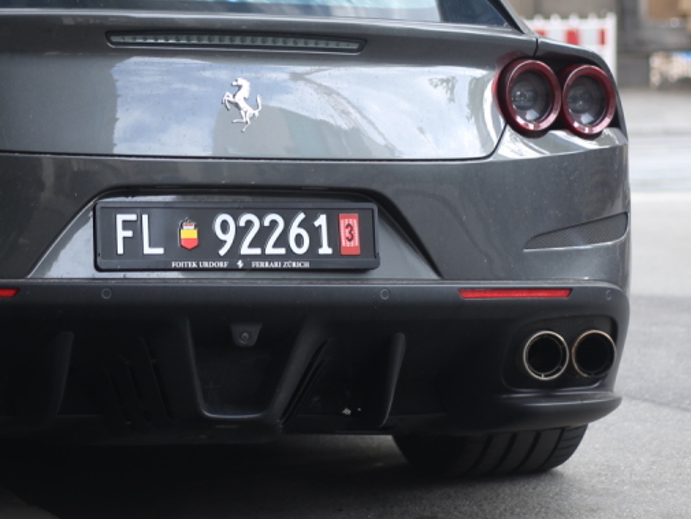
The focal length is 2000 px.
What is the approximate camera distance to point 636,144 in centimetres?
2166

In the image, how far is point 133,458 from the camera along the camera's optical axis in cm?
533

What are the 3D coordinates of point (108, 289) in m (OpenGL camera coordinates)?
(-0.46, -0.06, -3.87)

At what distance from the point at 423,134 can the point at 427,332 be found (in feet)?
1.34

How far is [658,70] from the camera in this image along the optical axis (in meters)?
36.9

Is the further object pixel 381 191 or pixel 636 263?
pixel 636 263

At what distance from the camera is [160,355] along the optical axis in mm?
3997

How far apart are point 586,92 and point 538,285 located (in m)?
0.47

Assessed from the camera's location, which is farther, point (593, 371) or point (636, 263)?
point (636, 263)

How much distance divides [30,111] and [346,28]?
688 millimetres

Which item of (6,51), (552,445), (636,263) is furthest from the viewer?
(636,263)

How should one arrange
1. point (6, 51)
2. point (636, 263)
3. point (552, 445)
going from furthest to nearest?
point (636, 263)
point (552, 445)
point (6, 51)

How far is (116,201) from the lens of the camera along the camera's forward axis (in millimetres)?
3931

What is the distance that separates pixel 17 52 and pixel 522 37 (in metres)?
1.13

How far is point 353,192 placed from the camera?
408cm

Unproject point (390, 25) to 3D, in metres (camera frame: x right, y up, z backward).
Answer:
(0.09, 0.49, -4.18)

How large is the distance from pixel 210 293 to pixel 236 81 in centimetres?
44

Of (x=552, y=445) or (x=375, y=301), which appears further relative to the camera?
(x=552, y=445)

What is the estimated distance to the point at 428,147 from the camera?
414 centimetres

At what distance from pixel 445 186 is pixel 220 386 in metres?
0.62

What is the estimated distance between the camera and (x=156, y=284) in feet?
12.8

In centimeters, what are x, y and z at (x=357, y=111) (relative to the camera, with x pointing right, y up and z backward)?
(3, 30, -410)

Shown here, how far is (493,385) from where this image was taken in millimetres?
4341
